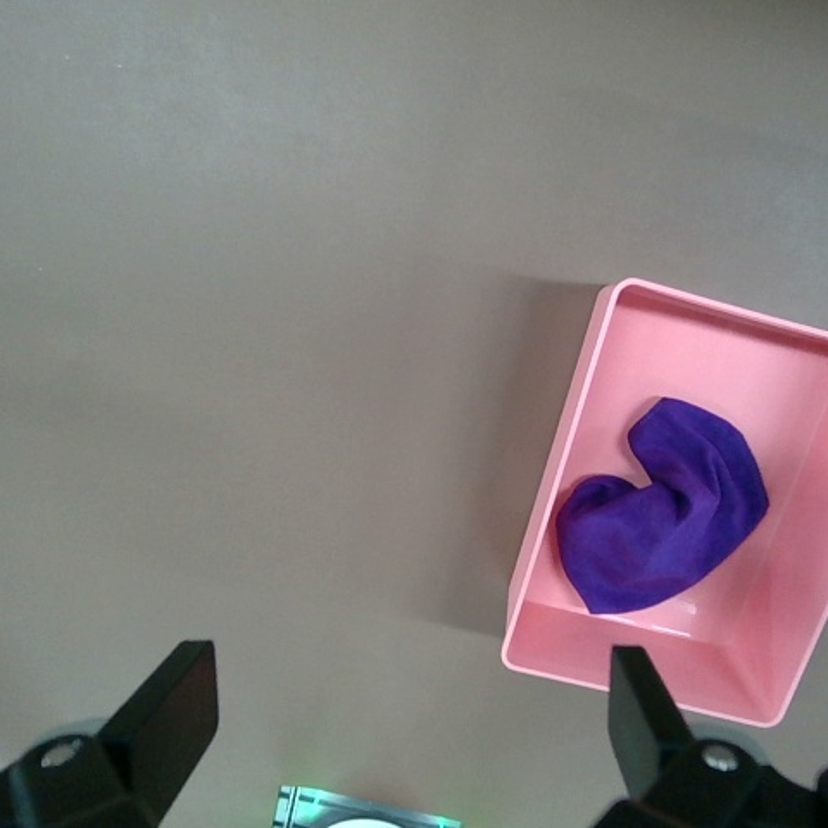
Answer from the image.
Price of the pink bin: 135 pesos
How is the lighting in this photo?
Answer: The lighting is fairly dim but good enough to see things clearly, with soft shadows on the surface.
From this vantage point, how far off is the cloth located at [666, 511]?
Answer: 0.551 metres
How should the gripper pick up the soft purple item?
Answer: Pinch a raised fold of the fabric gently and lift it straight up.
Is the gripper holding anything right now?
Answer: No, its jaws are open and nothing is held between them.
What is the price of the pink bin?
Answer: 135 pesos
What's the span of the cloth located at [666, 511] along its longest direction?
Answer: 0.201 metres
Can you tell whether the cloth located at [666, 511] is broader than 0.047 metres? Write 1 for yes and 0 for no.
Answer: 1
